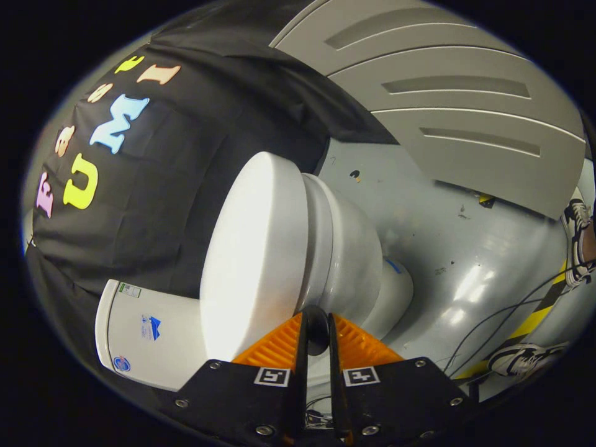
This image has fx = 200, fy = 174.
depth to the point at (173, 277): 91.7 cm
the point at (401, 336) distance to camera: 35.4 cm
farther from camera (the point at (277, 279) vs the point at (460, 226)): The point at (460, 226)
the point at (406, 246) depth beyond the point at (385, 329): 9.0 cm
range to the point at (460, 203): 35.1 cm
